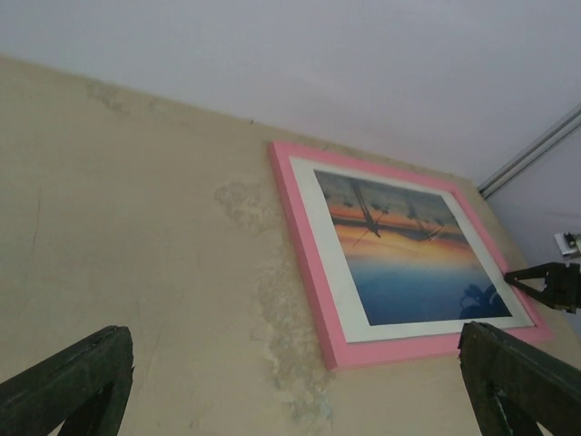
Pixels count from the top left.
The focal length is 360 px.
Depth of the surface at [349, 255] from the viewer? ~47.2 cm
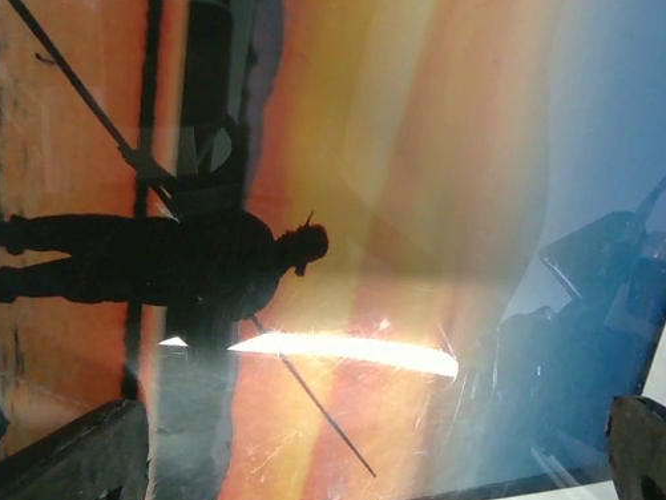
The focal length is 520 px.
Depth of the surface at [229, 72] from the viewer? ~8.5 cm
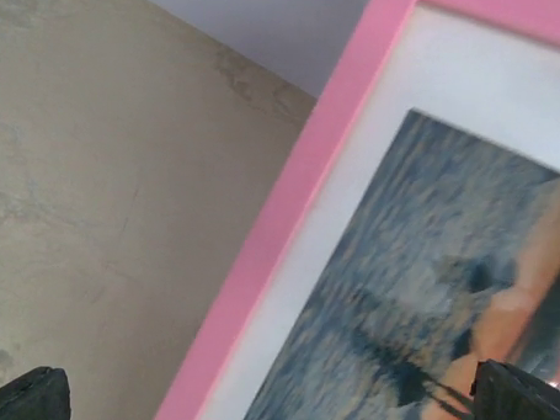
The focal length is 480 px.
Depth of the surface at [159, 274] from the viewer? ~39.9 cm
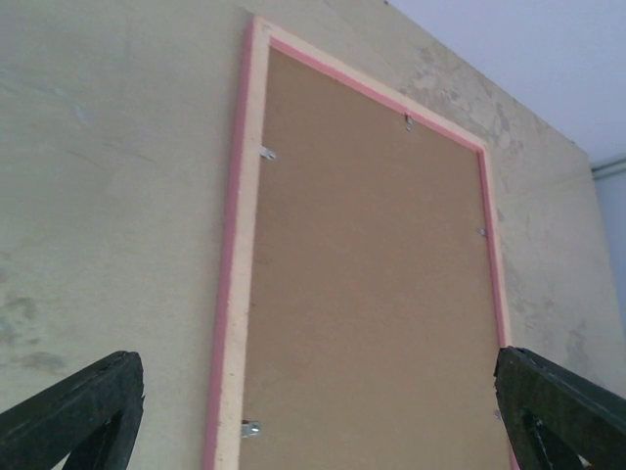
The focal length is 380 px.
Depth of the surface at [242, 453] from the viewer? ~23.4 cm
